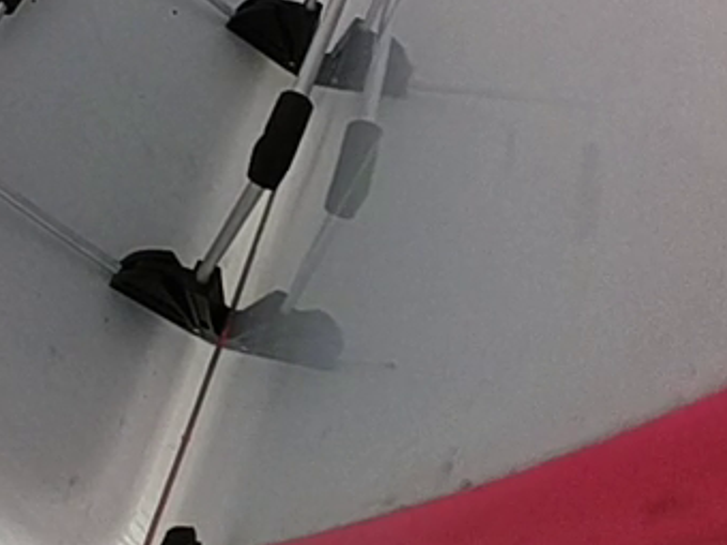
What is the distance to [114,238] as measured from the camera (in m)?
0.28

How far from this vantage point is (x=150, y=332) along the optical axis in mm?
283

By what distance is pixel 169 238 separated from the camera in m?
0.30

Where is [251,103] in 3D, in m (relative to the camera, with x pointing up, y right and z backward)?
(0.083, -0.055, -0.349)

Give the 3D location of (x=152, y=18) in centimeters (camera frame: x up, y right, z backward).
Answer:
(12.3, -10.1, -32.7)

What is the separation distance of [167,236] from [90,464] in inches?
4.01

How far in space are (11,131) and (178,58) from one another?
95 mm

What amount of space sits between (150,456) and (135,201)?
106mm

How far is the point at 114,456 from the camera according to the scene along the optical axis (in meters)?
0.26

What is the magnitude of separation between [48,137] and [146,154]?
45 millimetres

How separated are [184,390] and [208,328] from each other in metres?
0.03

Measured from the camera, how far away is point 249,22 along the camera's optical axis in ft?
1.15

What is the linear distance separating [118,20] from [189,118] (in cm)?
5.9

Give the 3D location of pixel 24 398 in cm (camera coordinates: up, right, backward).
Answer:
(-4.9, -12.1, -24.4)

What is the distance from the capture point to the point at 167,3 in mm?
335

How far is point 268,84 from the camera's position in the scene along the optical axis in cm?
35.9

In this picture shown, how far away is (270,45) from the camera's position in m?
0.35

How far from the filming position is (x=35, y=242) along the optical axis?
0.26 m
